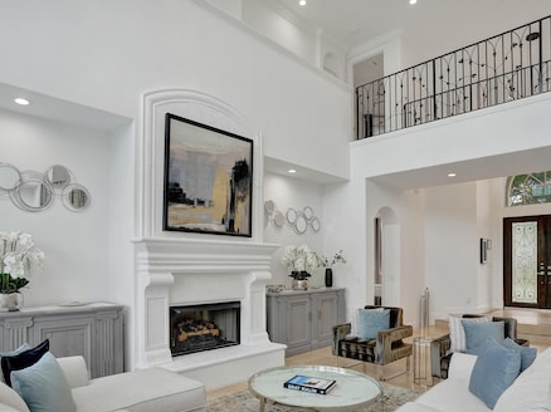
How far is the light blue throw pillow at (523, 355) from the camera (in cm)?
251.2
